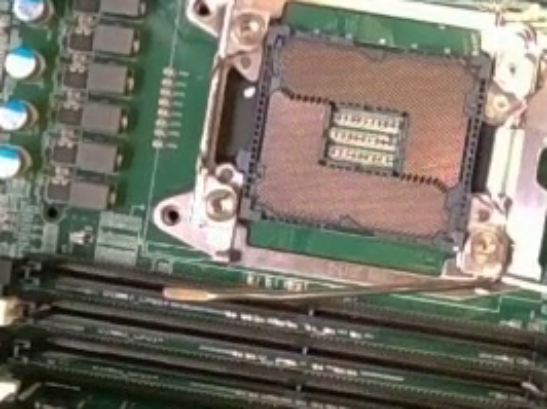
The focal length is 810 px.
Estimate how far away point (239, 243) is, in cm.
21.6
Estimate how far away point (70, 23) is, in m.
0.22
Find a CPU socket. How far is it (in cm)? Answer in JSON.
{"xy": [410, 146], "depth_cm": 21.3}
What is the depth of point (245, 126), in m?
0.22
